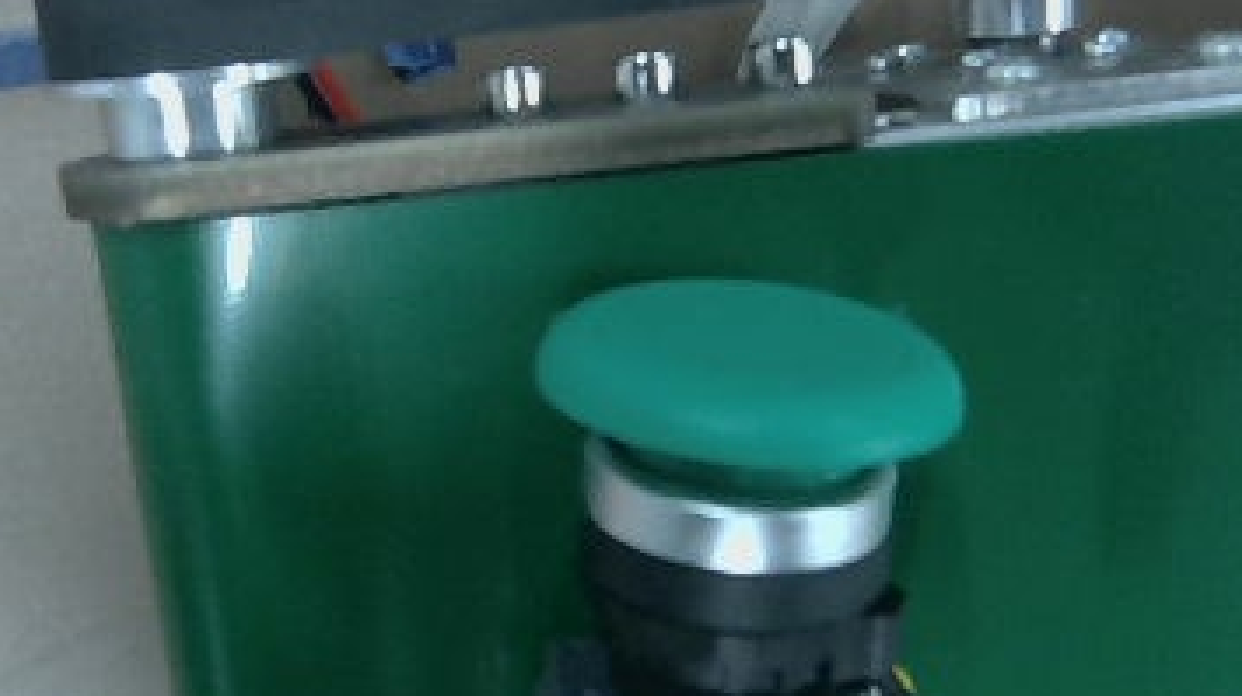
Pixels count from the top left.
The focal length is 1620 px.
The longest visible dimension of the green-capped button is 43mm.
